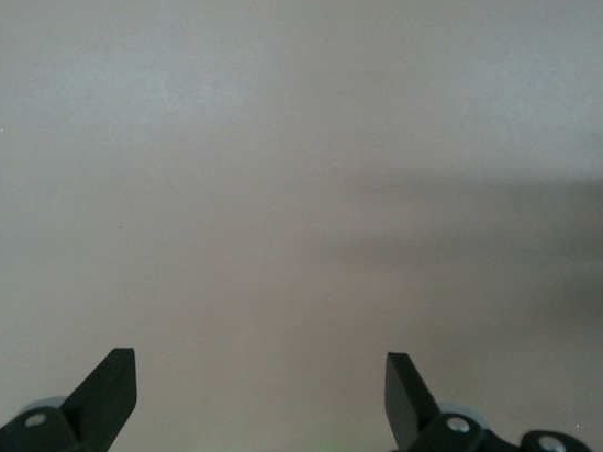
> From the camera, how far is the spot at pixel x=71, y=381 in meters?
0.658 metres.
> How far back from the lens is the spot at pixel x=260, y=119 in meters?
It's roughly 0.573 metres from the lens.
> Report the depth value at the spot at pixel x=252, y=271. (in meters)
Estimated at 0.620 metres.
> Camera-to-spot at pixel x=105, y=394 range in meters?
I'd say 0.128 metres.
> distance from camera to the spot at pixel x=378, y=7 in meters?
0.543 metres from the camera.
